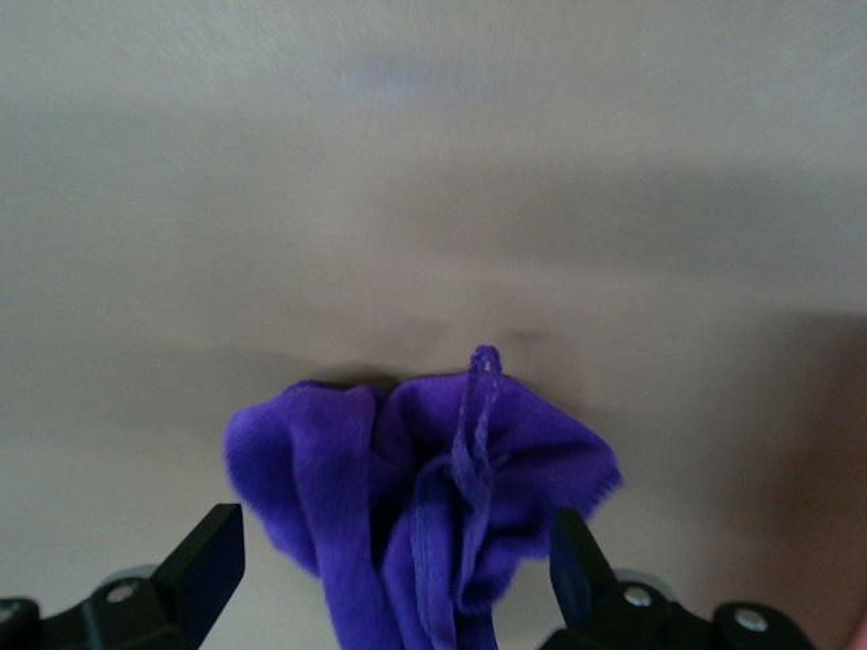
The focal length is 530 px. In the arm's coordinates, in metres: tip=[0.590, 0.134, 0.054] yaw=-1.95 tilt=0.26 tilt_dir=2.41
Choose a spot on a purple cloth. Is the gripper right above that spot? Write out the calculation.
Purple cloth: at (411, 494)
Spot straight below the gripper: (411, 470)
Error right in the picture ≈ 0.000 m
Error up in the picture ≈ -0.008 m
Picture right, in the arm's axes = (cos(yaw), sin(yaw)) = (cos(-1.95), sin(-1.95)) = (-0.370, -0.929)
Picture up, in the arm's axes = (-sin(yaw), cos(yaw)) = (0.929, -0.370)
Move = error right × picture right + error up × picture up = 0.000 × (-0.370, -0.929) + (-0.008) × (0.929, -0.370) = (-0.007, 0.003) m
Target = tip + move = (0.590, 0.134) + (-0.007, 0.003) = (0.583, 0.137) m
Length of the move = √((-0.007)² + 0.003²) = 0.008 m
Lined up (within 0.02 m)? 0.008 < 0.02, so yes
